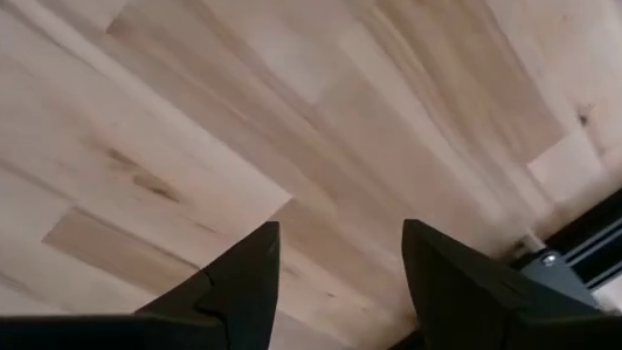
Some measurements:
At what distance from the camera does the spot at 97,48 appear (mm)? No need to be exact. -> approx. 190 millimetres
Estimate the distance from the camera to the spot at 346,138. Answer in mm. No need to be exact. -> approx. 243 millimetres
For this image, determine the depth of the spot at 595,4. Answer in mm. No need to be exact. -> approx. 224 millimetres
